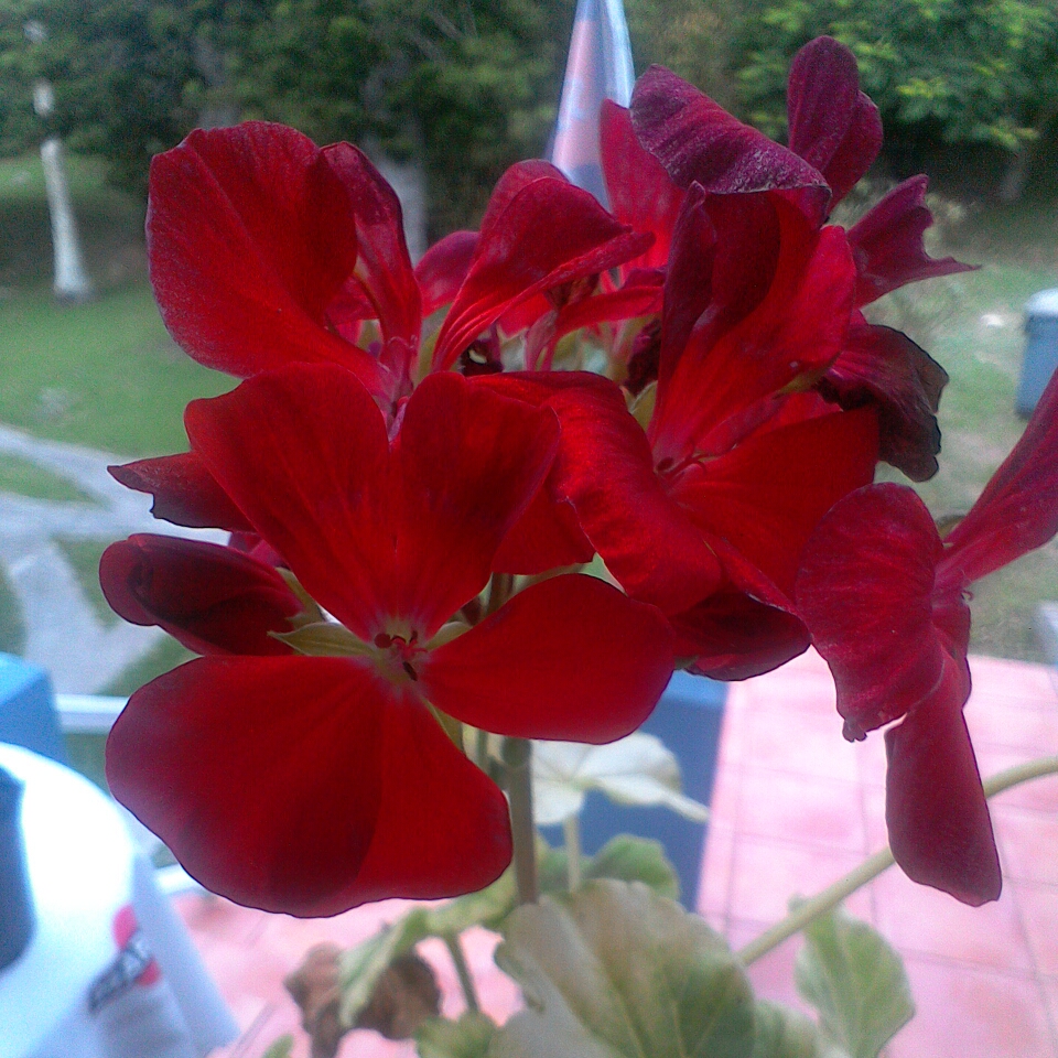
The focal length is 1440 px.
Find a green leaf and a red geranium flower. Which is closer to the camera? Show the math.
Green leaf: pixel (607, 776), depth ≈ 22.2 cm
Red geranium flower: pixel (390, 660), depth ≈ 11.9 cm
Comparison: 11.9 < 22.2
Closer to the camera: red geranium flower
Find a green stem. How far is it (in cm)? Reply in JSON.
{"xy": [521, 816], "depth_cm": 15.1}
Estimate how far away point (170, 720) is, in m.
0.114
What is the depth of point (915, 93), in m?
0.217
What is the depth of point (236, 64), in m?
0.256
